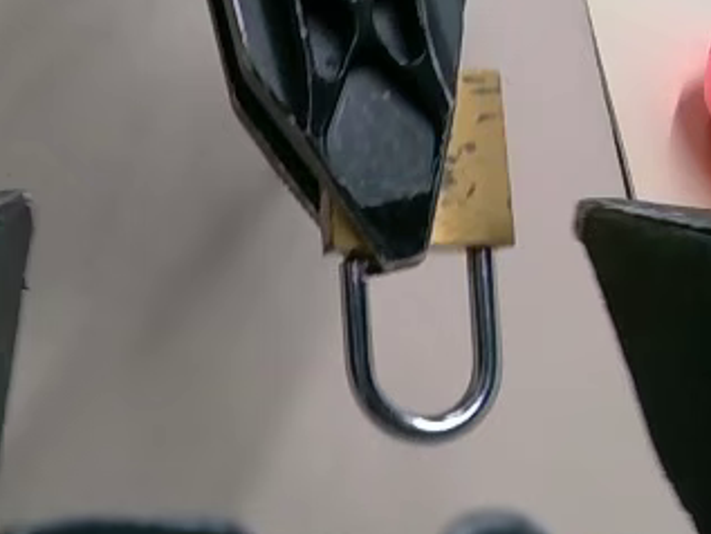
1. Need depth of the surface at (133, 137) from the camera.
About 9 in
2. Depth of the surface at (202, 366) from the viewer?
About 8 in
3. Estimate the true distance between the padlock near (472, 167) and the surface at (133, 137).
About 5 in
